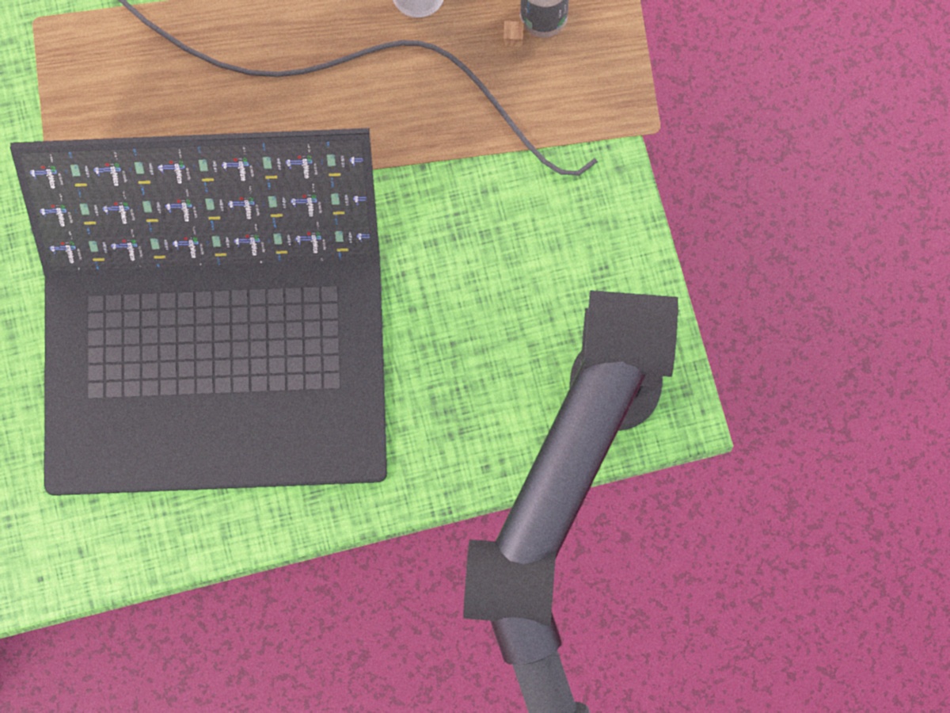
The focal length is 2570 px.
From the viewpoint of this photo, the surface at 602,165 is 2.8 m away.
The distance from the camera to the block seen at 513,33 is 2.8 m.
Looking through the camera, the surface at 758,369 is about 3.4 m away.
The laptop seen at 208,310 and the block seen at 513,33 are 0.4 m apart.
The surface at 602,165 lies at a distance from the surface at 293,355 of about 0.4 m.
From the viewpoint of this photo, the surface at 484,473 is 2.7 m away.
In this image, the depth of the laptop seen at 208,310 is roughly 2.7 m.
